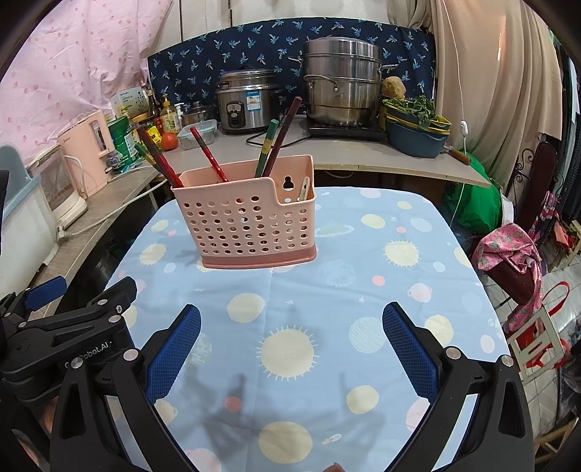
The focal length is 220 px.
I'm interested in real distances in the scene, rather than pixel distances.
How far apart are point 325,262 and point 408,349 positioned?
25.8 centimetres

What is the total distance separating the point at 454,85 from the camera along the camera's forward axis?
60.8 centimetres

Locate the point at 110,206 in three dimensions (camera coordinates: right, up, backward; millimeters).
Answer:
(-439, 91, -407)

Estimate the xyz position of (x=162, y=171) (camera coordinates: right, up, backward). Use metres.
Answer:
(-0.161, 0.090, -0.236)

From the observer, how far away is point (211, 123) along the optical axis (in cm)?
73.3

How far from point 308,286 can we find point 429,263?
0.202 metres

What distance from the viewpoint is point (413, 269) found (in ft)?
1.025

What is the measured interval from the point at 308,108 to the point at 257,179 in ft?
2.072

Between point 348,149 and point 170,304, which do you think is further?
point 348,149

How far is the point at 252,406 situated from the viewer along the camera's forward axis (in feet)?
0.631

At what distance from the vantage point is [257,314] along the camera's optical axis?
27.9cm

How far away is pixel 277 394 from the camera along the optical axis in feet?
0.665

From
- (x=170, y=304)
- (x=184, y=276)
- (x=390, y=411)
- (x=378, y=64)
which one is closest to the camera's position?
(x=390, y=411)

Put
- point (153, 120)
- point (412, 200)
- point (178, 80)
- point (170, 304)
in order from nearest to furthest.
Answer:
point (170, 304)
point (412, 200)
point (153, 120)
point (178, 80)

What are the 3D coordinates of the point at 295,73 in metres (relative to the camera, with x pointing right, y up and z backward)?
(0.013, 0.791, -0.825)

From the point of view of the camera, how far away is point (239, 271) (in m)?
0.338

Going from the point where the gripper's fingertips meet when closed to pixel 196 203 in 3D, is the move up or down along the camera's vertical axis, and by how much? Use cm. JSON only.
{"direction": "up", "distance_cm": 8.9}

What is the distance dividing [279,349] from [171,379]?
0.186 meters

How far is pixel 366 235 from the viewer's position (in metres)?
0.377

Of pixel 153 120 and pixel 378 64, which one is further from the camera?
pixel 153 120

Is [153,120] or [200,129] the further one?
[153,120]

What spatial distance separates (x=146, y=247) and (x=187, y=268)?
0.139 meters

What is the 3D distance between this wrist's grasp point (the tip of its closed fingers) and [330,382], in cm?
14.4

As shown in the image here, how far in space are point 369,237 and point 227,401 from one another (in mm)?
327

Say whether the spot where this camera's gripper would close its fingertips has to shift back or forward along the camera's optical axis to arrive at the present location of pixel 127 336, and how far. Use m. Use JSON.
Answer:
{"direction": "back", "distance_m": 0.047}

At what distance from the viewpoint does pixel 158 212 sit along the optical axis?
0.497 meters

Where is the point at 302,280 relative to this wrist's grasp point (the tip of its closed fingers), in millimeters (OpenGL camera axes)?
(14, -15, -186)
